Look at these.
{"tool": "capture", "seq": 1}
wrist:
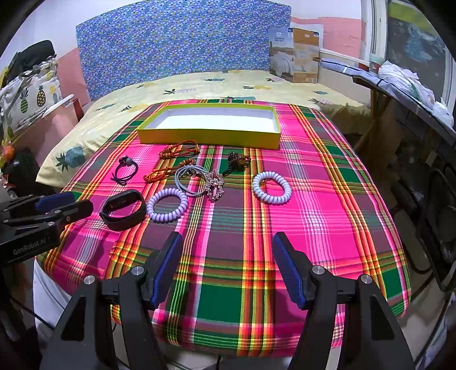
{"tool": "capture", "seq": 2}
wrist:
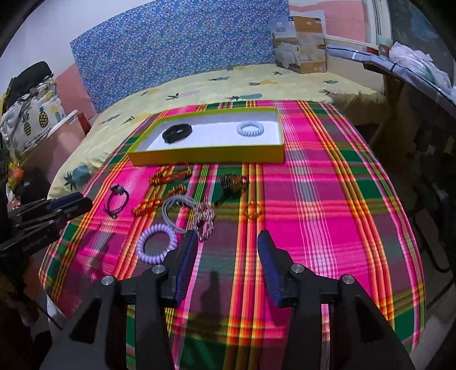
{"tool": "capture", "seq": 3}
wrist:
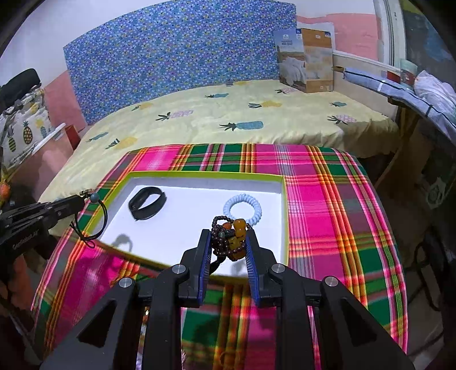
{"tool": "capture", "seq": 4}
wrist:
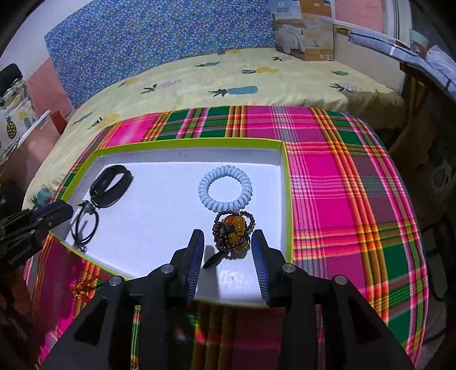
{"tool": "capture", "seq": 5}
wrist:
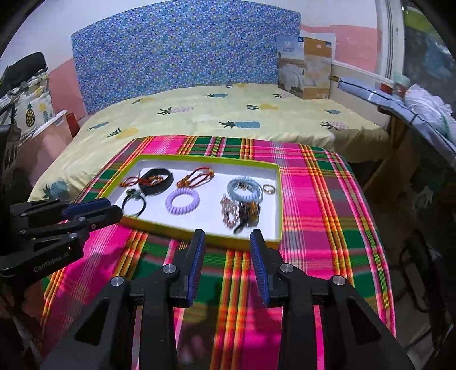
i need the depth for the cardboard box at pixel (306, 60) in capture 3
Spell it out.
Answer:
Ninety-one centimetres.
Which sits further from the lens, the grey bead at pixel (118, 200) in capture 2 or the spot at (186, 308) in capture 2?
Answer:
The grey bead at pixel (118, 200) in capture 2.
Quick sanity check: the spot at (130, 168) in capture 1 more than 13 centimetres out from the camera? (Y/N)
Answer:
Y.
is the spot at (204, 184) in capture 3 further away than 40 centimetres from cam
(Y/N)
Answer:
N.
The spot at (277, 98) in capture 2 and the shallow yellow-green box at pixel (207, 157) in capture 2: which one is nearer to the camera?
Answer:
The shallow yellow-green box at pixel (207, 157) in capture 2.
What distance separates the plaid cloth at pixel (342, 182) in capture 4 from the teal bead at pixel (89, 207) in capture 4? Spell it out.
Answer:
Thirty-one centimetres.
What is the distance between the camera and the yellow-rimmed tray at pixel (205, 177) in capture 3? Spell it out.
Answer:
Twenty-seven centimetres.
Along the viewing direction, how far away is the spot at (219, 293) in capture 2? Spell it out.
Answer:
Fourteen centimetres.
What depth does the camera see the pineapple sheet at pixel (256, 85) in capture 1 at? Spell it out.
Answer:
One hundred three centimetres.
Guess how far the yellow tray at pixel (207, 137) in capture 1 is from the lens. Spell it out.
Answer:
Thirty centimetres.
